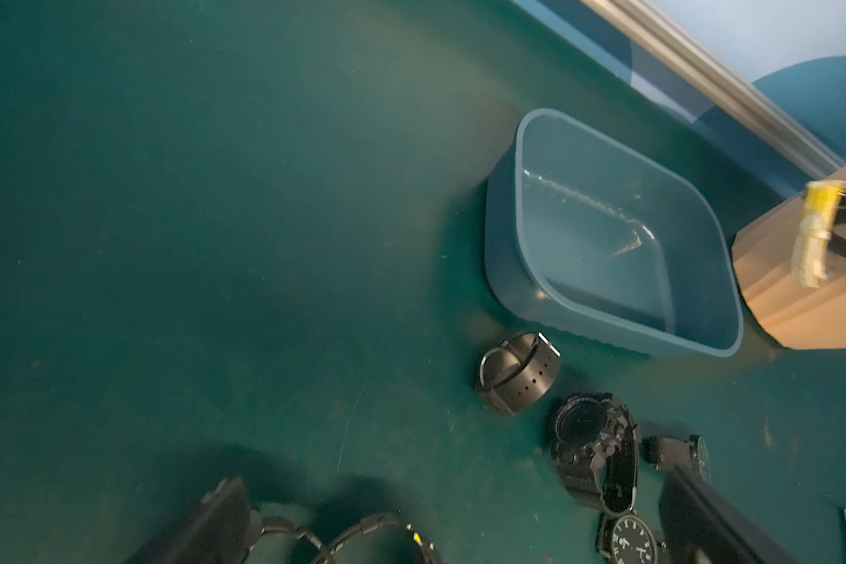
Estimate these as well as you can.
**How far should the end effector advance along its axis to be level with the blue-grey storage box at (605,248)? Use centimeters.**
27.8

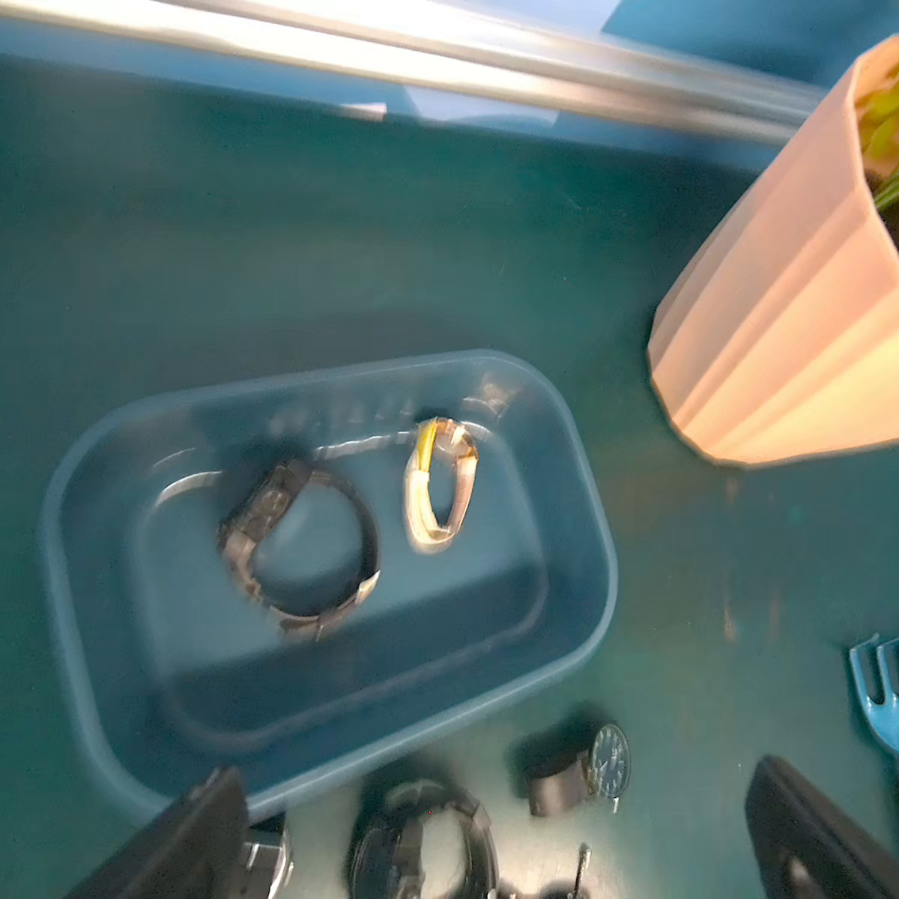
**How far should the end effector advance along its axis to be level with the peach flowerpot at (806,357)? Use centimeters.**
20.5

